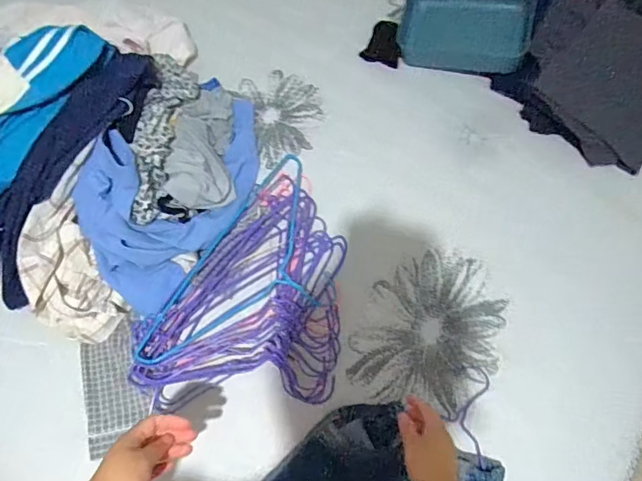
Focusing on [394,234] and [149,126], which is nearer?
[149,126]

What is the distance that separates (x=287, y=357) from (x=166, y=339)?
0.196 m

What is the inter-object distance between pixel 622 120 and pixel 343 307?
0.672m

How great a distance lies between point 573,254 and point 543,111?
0.294 meters

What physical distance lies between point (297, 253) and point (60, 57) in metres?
0.476

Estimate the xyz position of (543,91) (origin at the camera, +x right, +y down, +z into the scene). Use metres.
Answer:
(0.447, -0.300, 0.932)

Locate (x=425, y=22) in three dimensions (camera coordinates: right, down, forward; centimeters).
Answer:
(21.3, -44.4, 94.6)

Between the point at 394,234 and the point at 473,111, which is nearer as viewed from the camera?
the point at 394,234

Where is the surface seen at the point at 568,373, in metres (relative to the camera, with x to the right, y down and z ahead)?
(0.462, 0.249, 0.866)

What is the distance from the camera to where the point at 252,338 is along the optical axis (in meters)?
0.754

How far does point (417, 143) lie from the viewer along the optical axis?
96.8cm

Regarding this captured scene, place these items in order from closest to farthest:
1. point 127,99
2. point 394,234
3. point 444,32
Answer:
point 127,99, point 394,234, point 444,32

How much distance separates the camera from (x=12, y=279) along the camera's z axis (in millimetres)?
730

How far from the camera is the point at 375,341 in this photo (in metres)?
0.787

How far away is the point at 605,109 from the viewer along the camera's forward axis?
3.017ft

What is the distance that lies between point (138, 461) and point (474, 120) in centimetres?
84.8

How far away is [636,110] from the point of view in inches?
36.16

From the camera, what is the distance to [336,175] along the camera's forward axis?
943 millimetres

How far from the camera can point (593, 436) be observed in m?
0.782

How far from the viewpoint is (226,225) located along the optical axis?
80.9cm

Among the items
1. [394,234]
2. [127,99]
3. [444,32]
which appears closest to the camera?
[127,99]

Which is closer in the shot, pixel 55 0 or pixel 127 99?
pixel 127 99

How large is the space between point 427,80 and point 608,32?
34.2 centimetres
